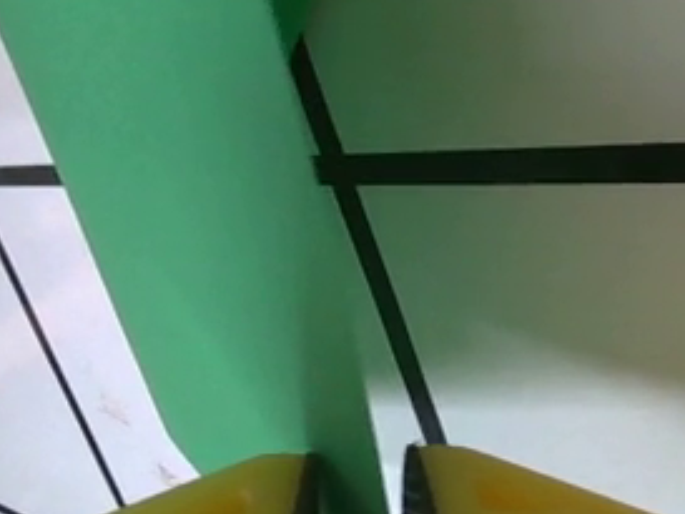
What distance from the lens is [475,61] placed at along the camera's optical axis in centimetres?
9.6

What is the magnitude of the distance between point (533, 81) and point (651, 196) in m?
0.015

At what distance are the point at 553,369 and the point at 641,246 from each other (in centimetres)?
2.2

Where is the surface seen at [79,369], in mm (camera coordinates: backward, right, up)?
(-197, -51, -22)

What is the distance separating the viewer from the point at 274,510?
0.079 m

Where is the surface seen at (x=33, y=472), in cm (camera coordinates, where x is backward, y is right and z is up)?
(-24.7, -7.4, -5.1)

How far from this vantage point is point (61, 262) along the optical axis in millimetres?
179

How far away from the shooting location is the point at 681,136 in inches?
3.39

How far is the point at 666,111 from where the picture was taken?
86 mm

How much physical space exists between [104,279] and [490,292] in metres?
0.077

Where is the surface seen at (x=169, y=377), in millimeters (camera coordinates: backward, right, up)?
(-156, -27, -18)

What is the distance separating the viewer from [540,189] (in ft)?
0.325

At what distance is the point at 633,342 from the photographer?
10.2 cm

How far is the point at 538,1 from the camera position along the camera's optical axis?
88 millimetres

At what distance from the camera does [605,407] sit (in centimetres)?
10.9
